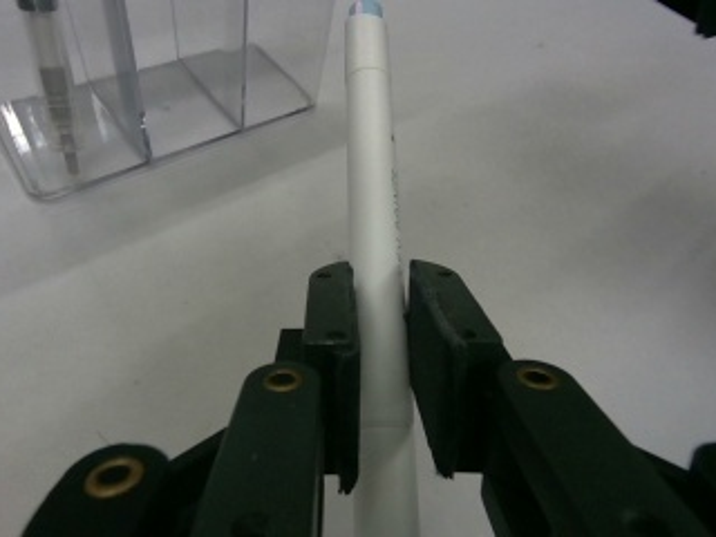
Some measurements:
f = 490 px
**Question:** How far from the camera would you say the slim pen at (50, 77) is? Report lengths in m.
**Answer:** 0.137

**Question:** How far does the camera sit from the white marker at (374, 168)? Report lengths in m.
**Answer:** 0.110

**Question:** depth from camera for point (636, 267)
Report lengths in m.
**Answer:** 0.210

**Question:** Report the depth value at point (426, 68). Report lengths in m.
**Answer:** 0.267

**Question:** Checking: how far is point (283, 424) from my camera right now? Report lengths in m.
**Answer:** 0.059

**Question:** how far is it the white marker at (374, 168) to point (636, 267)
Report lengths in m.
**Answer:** 0.153

